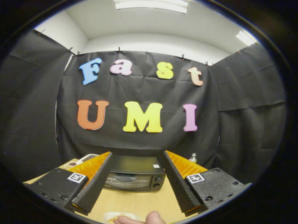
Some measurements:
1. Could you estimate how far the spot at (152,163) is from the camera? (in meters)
0.506 m
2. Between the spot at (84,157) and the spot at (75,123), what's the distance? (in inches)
18.0 in
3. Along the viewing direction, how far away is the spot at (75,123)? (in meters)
0.792 m
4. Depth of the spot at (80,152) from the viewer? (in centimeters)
72.9 cm
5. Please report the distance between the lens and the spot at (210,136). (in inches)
37.1 in
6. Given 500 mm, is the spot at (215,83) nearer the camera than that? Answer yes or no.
No
